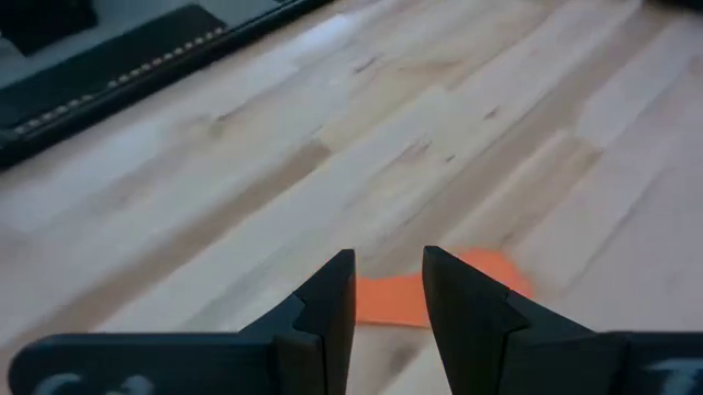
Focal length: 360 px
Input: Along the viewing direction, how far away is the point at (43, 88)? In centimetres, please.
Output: It's 189.6 centimetres away.
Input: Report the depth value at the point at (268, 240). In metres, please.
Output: Around 0.296 metres.
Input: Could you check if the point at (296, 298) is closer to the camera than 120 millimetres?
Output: Yep.
